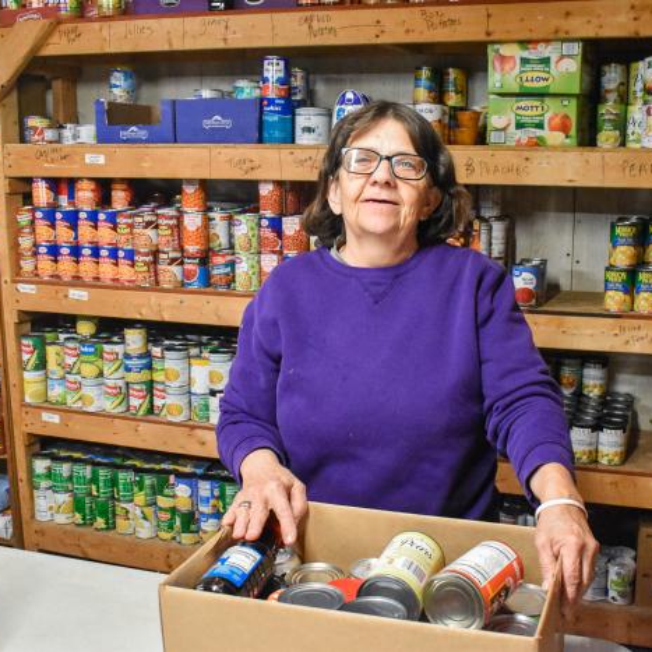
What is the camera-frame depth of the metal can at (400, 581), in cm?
98.1
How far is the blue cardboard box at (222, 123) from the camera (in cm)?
302.7
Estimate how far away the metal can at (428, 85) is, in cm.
282.2
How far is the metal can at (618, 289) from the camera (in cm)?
275.6
